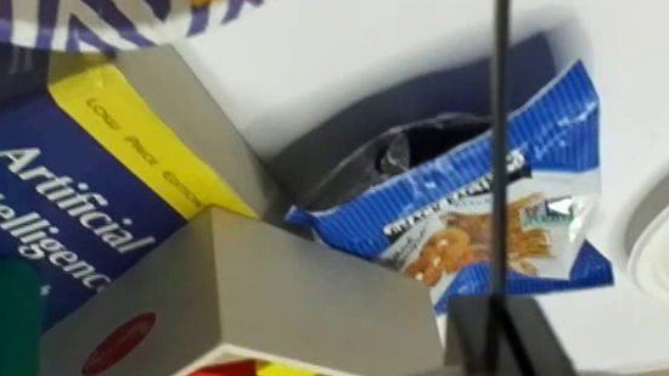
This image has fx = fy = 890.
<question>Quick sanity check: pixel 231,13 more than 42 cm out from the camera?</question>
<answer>Nope</answer>
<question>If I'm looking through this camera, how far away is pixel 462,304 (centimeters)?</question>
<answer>16.1 cm</answer>
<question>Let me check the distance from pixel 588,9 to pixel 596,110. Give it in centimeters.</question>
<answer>4.0 cm</answer>
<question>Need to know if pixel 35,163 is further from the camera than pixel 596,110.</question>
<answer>Nope</answer>
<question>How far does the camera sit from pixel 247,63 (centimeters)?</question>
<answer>34.4 cm</answer>
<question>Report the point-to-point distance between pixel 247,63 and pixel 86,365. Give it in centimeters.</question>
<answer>14.4 cm</answer>
